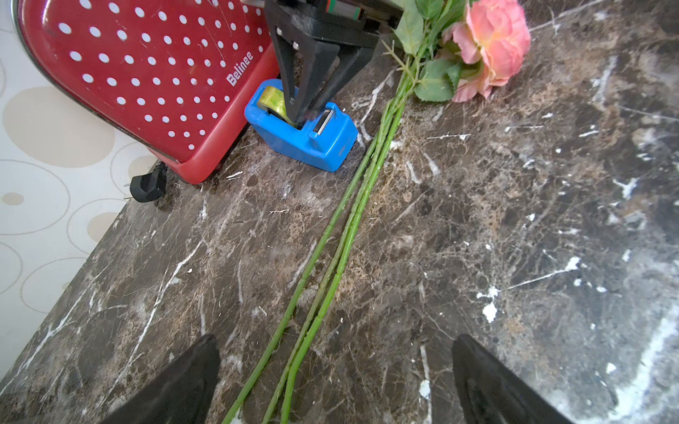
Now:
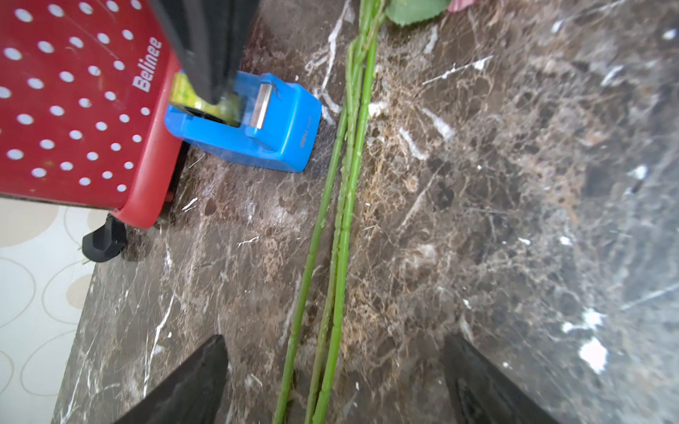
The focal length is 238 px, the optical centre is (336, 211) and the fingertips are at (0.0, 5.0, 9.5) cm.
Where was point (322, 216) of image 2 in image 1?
[343, 203]
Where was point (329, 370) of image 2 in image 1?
[324, 307]
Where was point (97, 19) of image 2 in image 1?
[221, 32]
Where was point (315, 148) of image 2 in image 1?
[347, 159]
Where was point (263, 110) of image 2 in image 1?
[324, 123]
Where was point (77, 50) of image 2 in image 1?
[202, 47]
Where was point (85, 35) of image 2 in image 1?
[211, 39]
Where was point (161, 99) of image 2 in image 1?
[240, 93]
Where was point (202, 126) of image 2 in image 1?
[274, 121]
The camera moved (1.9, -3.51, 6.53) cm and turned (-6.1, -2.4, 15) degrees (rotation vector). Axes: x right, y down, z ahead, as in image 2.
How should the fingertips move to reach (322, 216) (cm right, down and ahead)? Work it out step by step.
Same point in image 1: (343, 203)
Lens distortion: small
With the camera's turn undone = (343, 203) rotated by (6.1, 2.4, -15) degrees = (347, 175)
Shift in y = 175 - 216 = -41 px
Pixels from centre = 175 - 211 = -36 px
Depth = (focal length · move down - pixels from centre · move ahead) / shift = (238 · (-3.51) - (-36) · 6.53) / (-41) = (-835.38 - (-235.08)) / (-41) = -600.3 / (-41) = 14.6 cm
Right of the camera = (x - centre x) · depth / focal length = (322 - 336) · 14.6 / 238 = -0.9 cm
Down from the camera = (y - centre y) · depth / focal length = (216 - 211) · 14.6 / 238 = 0.3 cm
Offset = (right, down, depth) - fingertips = (-0.9, 0.3, 14.6) - (0.0, 5.0, 9.5) = (-0.9, -4.7, 5.1) cm
Between the fingers? no
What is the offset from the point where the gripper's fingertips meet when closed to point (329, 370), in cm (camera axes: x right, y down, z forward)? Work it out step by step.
Same point in image 1: (324, 307)
Lens distortion: small
With the camera's turn undone = (324, 307) rotated by (6.1, 2.4, -15) degrees = (355, 278)
Shift in y = 278 - 370 = -92 px
Pixels from centre = 278 - 211 = 67 px
Depth = (focal length · move down - pixels from centre · move ahead) / shift = (238 · (-3.51) - 67 · 6.53) / (-92) = (-835.38 - 437.51) / (-92) = -1272.89 / (-92) = 13.8 cm
Right of the camera ≈ -0.4 cm
Down from the camera ≈ 8.6 cm
Offset = (right, down, depth) - fingertips = (-0.4, 8.6, 13.8) - (0.0, 5.0, 9.5) = (-0.4, 3.6, 4.3) cm
Between the fingers? no
